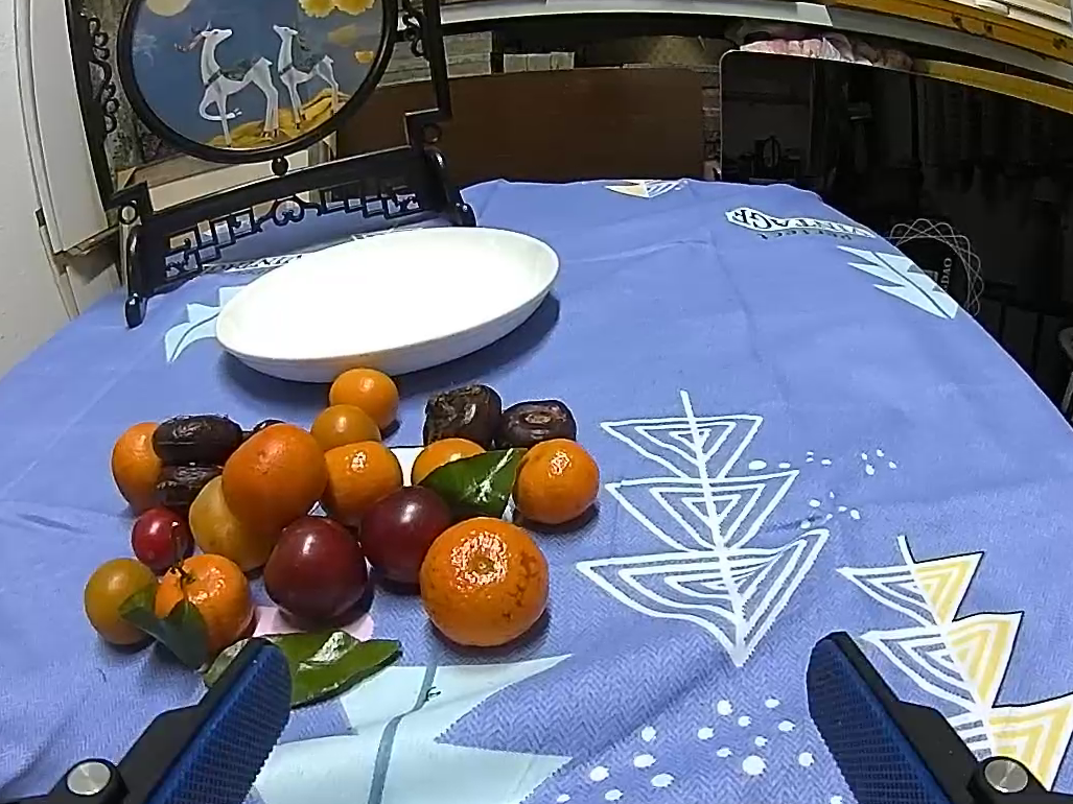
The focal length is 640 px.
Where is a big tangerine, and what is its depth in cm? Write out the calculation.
Pixel: (484, 583)
Endpoints: (455, 524), (513, 641)
Size in pixels = √((513 - 455)² + (641 - 524)²) = 131 px
Actual size ≈ 4.6 cm
Distance from the camera = focal length · actual size / size in pixels = 640 · 4.6 / 131 = 22.5 cm
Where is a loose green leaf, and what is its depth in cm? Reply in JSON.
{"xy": [330, 664], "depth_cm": 21.7}
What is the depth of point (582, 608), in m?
0.241
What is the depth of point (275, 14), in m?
0.511
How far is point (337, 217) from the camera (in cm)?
67.4
